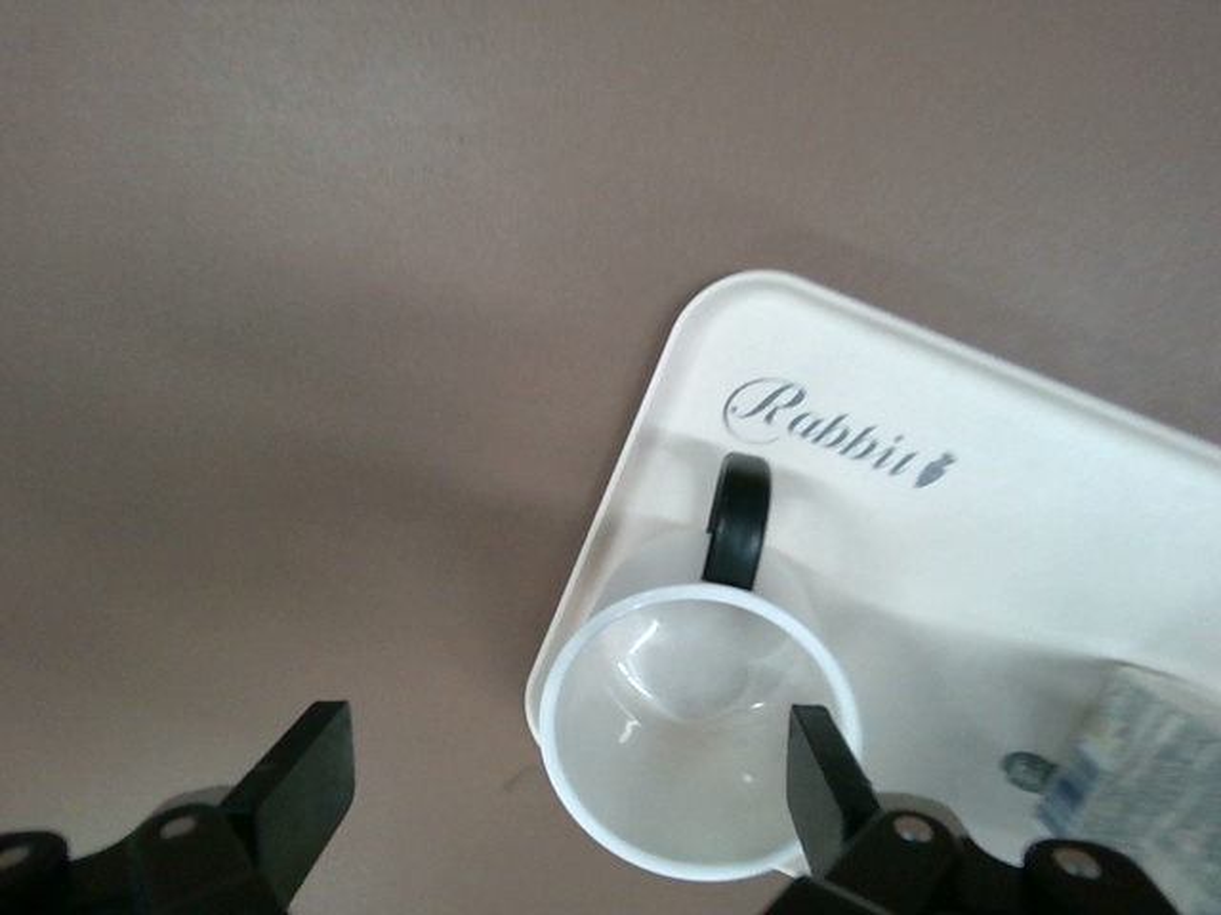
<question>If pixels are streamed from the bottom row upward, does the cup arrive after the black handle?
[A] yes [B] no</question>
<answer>B</answer>
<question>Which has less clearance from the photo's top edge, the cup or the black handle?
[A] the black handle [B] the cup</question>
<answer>A</answer>
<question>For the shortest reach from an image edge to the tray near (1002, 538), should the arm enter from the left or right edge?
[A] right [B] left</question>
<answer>A</answer>
